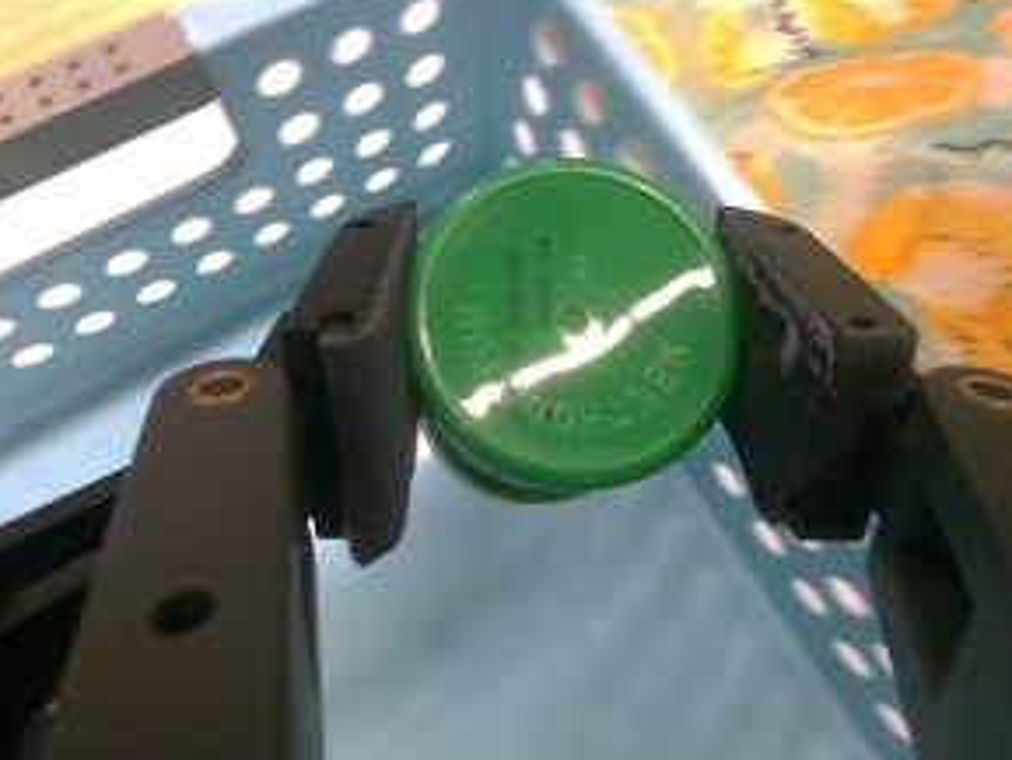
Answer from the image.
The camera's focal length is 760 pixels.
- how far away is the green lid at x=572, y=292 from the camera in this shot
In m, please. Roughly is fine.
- 0.08 meters
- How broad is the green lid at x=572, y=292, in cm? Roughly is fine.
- 4 centimeters
